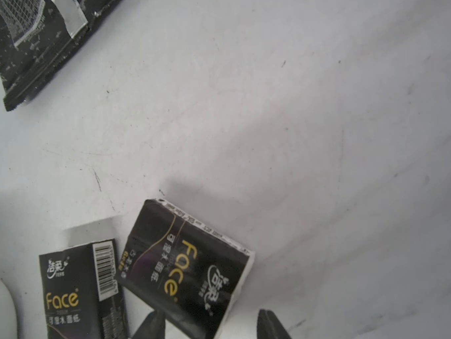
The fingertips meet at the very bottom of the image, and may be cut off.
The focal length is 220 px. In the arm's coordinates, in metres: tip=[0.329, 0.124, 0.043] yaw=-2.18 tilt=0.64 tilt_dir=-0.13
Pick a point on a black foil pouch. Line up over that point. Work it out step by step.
Black foil pouch: pixel (183, 267)
Spot straight below the gripper: (216, 318)
Offset right in the image ≈ -0.017 m
Offset up in the image ≈ 0.020 m
Image right, in the arm's axes = (cos(yaw), sin(yaw)) = (cos(-2.18), sin(-2.18)) = (-0.572, -0.820)
Image up, in the arm's axes = (-sin(yaw), cos(yaw)) = (0.820, -0.572)
Move = offset right × image right + offset up × image up = -0.017 × (-0.572, -0.820) + 0.020 × (0.820, -0.572) = (0.026, 0.003) m
Goal = tip + move = (0.329, 0.124) + (0.026, 0.003) = (0.355, 0.127) m
Length of the move = √(0.026² + 0.003²) = 0.026 m
Lined up already (within 0.02 m)? 0.026 ≥ 0.02, so no
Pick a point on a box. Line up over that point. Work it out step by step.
Box: pixel (83, 301)
Spot straight below the gripper: (216, 318)
Offset right in the image ≈ -0.080 m
Offset up in the image ≈ -0.003 m
Image right, in the arm's axes = (cos(yaw), sin(yaw)) = (cos(-2.18), sin(-2.18)) = (-0.572, -0.820)
Image up, in the arm's axes = (-sin(yaw), cos(yaw)) = (0.820, -0.572)
Move = offset right × image right + offset up × image up = -0.080 × (-0.572, -0.820) + (-0.003) × (0.820, -0.572) = (0.043, 0.067) m
Goal = tip + move = (0.329, 0.124) + (0.043, 0.067) = (0.372, 0.191) m
Length of the move = √(0.043² + 0.067²) = 0.080 m
Lined up already (within 0.02 m)? 0.080 ≥ 0.02, so no
